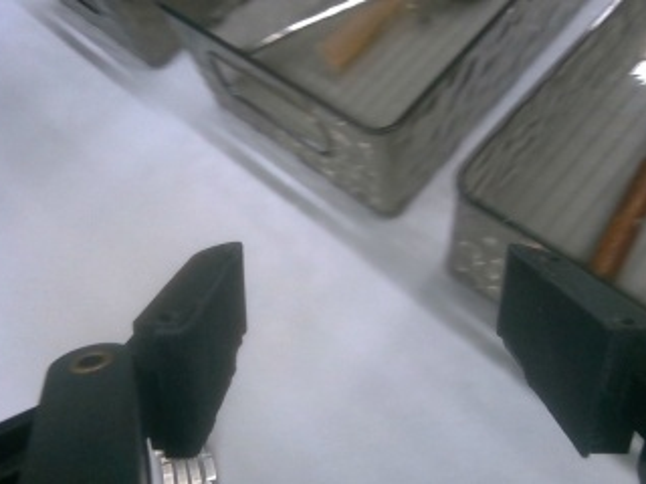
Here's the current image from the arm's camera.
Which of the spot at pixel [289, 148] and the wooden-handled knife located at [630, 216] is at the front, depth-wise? the wooden-handled knife located at [630, 216]
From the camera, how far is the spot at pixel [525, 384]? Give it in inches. 7.5 inches
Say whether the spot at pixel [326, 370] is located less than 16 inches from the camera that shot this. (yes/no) yes
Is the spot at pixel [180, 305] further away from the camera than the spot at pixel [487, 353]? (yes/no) no
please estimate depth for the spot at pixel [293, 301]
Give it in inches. 8.9 inches
